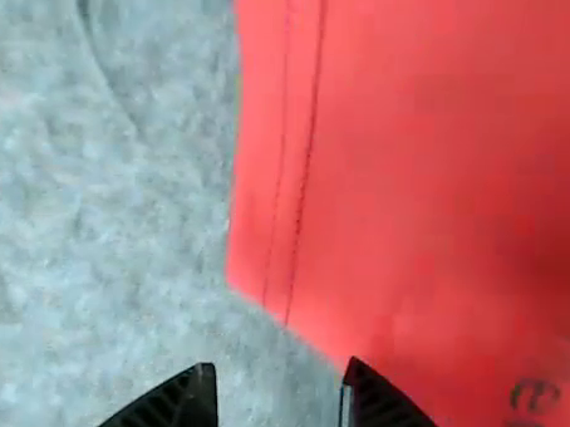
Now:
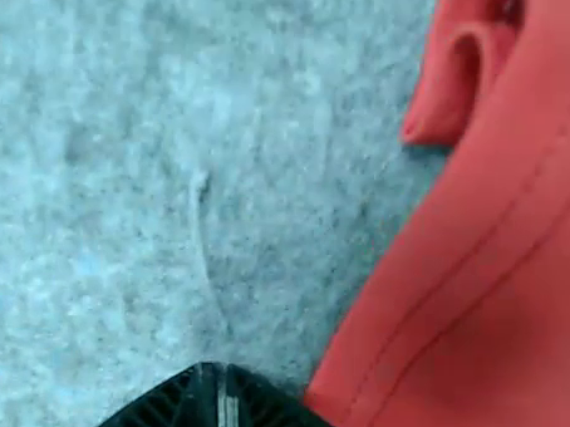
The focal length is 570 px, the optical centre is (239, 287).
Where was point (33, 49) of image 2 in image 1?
out of view
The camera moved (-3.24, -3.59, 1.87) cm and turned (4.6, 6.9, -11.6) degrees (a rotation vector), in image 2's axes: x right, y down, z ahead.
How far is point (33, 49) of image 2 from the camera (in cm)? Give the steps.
In image 1: out of view, so can't triangulate
Depth ≈ 10.0 cm
